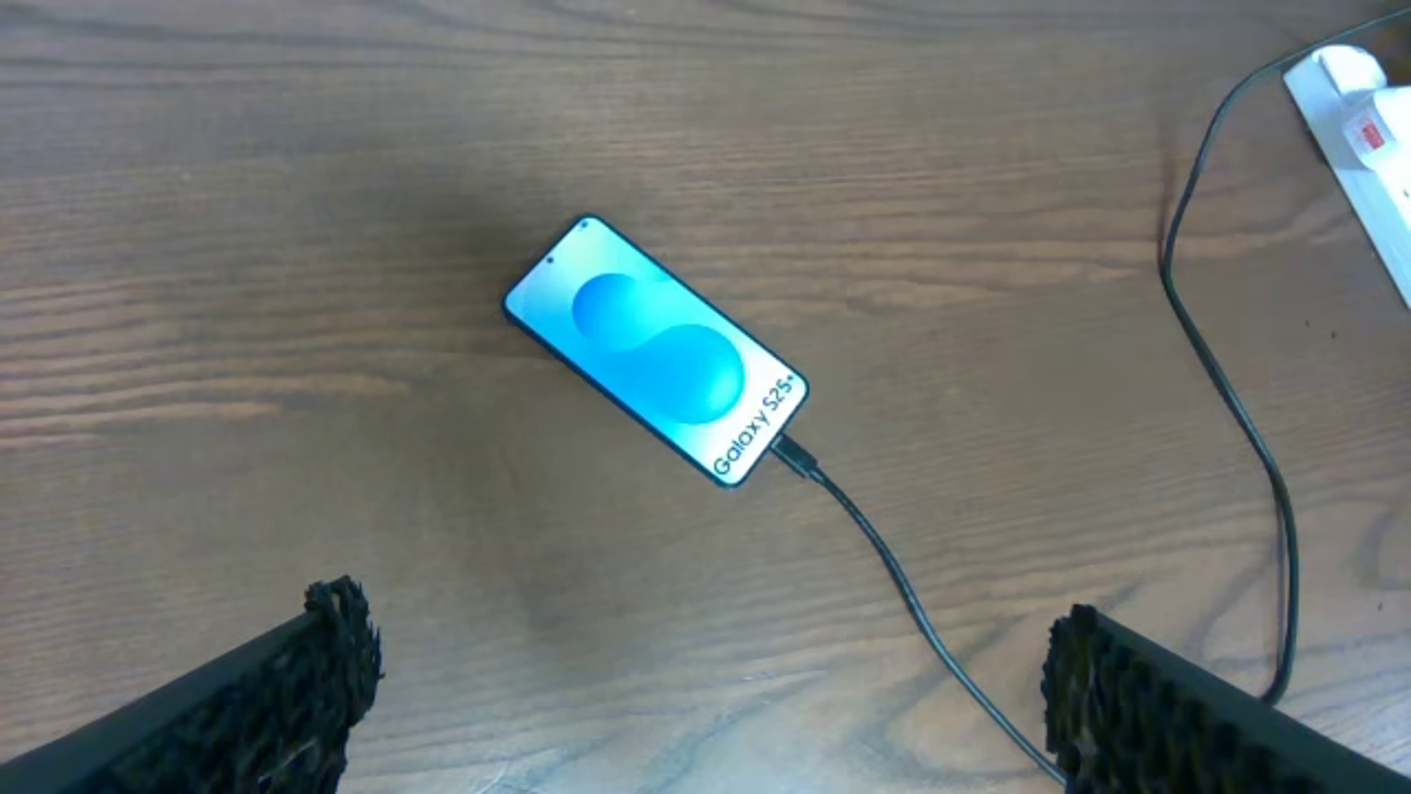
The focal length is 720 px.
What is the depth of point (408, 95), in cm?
40.5
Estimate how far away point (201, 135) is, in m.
0.377
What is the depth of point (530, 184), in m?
0.402
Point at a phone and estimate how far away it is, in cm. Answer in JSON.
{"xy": [669, 356], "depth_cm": 37.6}
